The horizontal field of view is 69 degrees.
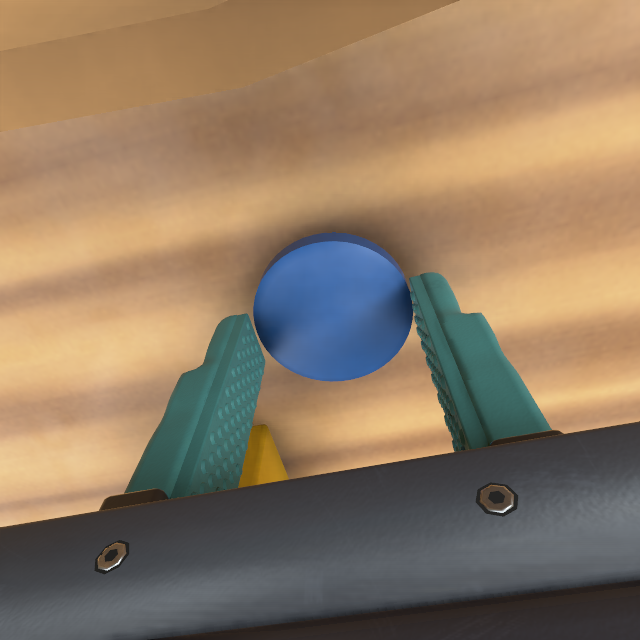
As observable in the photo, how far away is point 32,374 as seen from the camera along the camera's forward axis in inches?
7.52

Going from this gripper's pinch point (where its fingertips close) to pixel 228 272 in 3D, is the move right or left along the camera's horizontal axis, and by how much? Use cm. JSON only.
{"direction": "left", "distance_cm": 3.7}

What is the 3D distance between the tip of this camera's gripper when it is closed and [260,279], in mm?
28

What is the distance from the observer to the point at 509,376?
9.3 centimetres

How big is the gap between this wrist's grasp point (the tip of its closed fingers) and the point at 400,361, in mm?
44

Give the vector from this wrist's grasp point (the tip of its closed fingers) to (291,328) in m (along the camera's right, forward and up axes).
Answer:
(-0.014, 0.000, -0.002)

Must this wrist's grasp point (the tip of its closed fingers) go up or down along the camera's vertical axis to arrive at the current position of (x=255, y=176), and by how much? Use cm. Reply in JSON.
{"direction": "up", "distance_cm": 4.6}

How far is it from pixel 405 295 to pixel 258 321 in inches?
1.89

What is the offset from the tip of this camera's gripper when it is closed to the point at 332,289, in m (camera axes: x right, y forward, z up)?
(-0.001, -0.007, 0.010)

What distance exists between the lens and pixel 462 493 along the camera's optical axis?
0.058m

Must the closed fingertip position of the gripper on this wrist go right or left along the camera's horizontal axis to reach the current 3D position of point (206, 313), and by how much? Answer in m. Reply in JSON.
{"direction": "left", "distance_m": 0.047}

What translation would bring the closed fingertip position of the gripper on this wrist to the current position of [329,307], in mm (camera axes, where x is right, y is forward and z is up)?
(-1, -4, 4)

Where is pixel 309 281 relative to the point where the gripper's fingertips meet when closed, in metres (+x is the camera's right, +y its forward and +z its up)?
(-0.008, -0.008, 0.012)

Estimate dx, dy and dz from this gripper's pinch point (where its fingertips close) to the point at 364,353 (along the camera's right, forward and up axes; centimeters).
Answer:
(1.1, 0.5, -1.1)

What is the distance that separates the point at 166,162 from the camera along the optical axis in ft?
0.487

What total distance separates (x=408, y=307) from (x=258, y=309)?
0.048 meters

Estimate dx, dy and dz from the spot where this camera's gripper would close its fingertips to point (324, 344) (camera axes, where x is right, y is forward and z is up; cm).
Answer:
(-0.3, 0.3, -0.8)

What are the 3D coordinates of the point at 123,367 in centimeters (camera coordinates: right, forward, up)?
(-7.9, 18.8, -1.9)

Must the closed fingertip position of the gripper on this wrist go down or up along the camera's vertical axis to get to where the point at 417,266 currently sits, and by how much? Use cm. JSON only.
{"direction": "up", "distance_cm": 1.9}

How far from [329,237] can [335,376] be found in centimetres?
4.9
